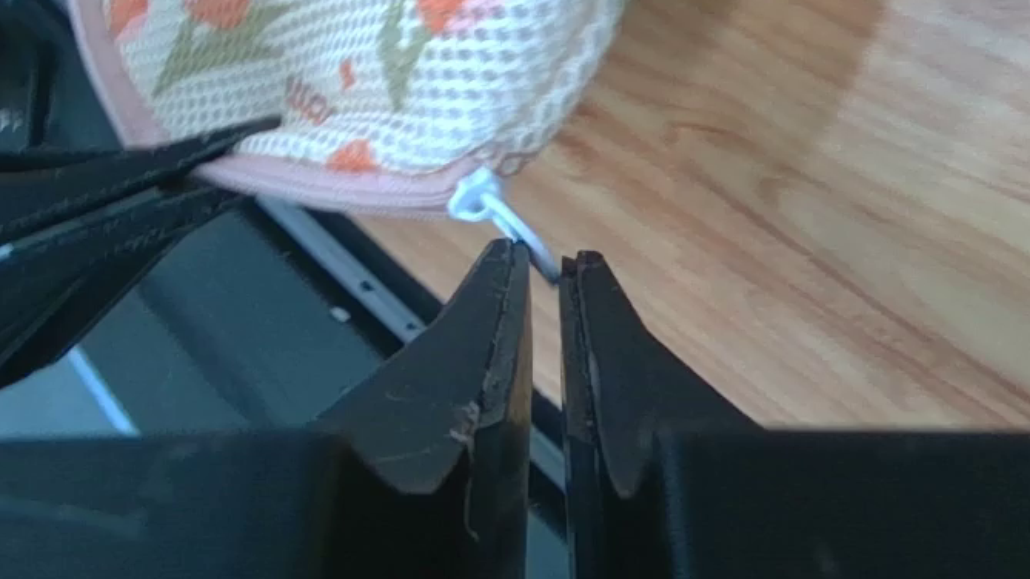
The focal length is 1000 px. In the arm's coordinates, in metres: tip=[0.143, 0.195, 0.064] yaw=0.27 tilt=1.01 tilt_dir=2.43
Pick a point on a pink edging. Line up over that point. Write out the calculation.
Pink edging: pixel (405, 194)
Where the gripper would land: (751, 213)
Offset right in the picture ≈ -0.027 m
Offset up in the picture ≈ 0.008 m
Picture right, in the arm's axes = (cos(yaw), sin(yaw)) = (cos(0.27), sin(0.27)) = (0.964, 0.267)
Picture up, in the arm's axes = (-sin(yaw), cos(yaw)) = (-0.267, 0.964)
Move = offset right × picture right + offset up × picture up = -0.027 × (0.964, 0.267) + 0.008 × (-0.267, 0.964) = (-0.028, 0.001) m
New position = tip + move = (0.143, 0.195) + (-0.028, 0.001) = (0.115, 0.196) m
Length of the move = √((-0.028)² + 0.001²) = 0.028 m
Lined up already (within 0.02 m)? 0.028 ≥ 0.02, so no
